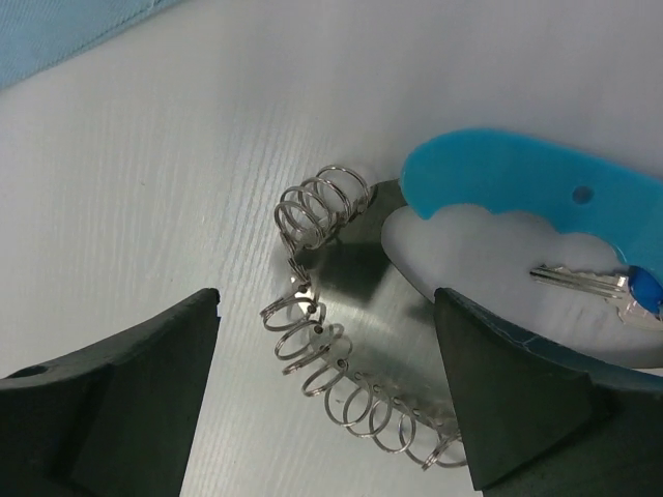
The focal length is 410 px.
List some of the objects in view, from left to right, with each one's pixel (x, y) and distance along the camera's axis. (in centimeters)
1. blue handled metal tool: [499, 172]; 14.1 cm
2. key: [614, 289]; 14.6 cm

